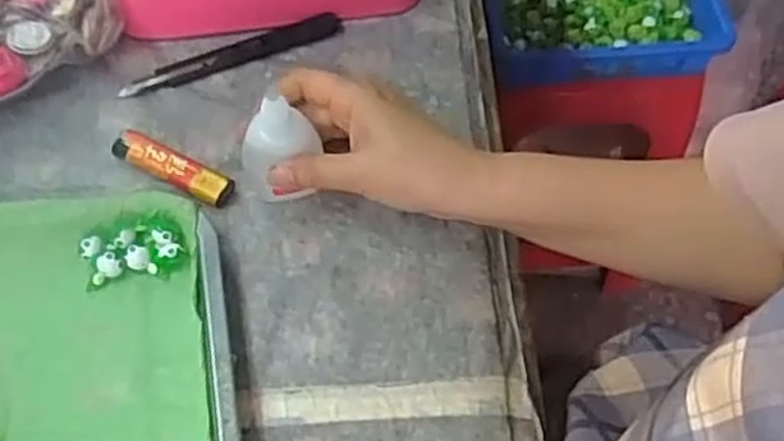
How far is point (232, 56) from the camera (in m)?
0.538
